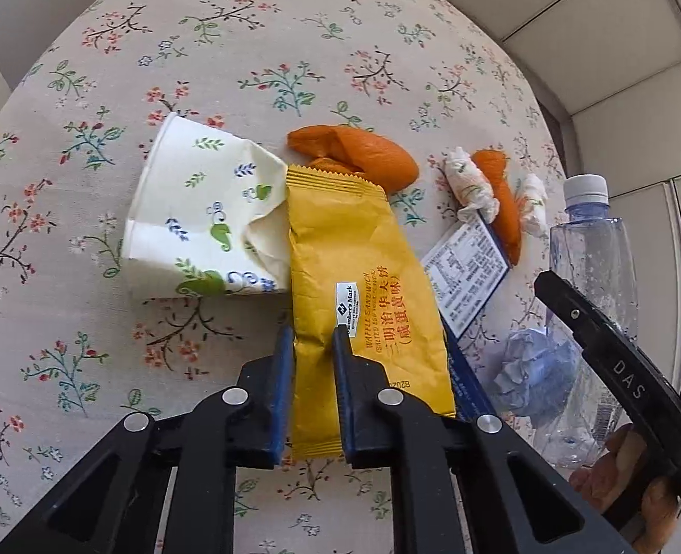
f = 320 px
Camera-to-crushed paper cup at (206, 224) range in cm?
roughly 12.9 cm

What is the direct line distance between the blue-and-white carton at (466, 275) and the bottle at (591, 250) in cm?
roughly 9.2 cm

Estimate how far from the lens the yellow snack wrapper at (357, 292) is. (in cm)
roughly 14.2 cm

